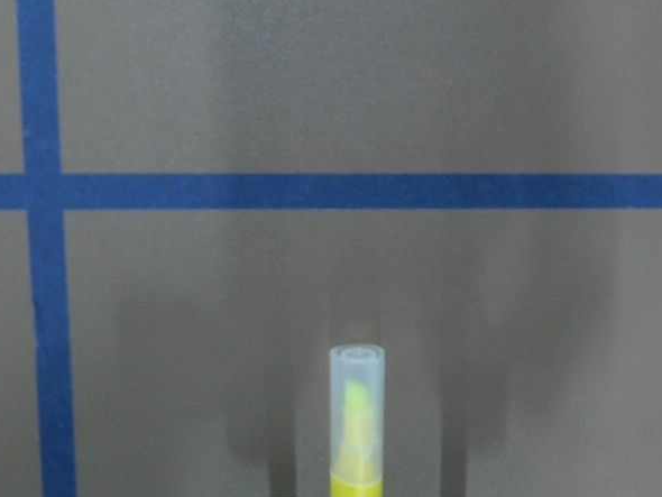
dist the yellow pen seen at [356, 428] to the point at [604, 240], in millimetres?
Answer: 91
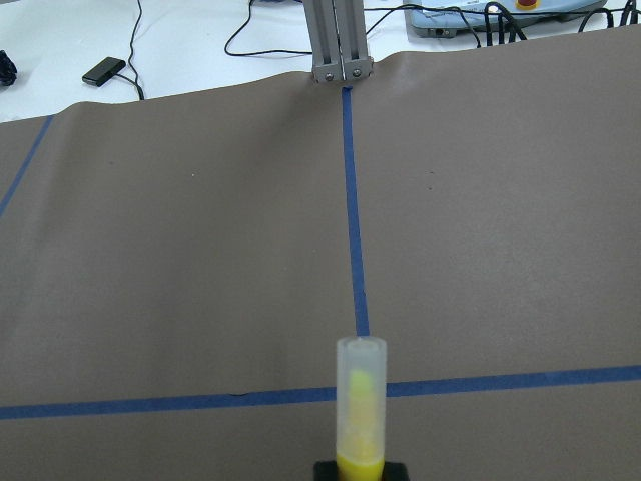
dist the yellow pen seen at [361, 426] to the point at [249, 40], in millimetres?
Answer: 848
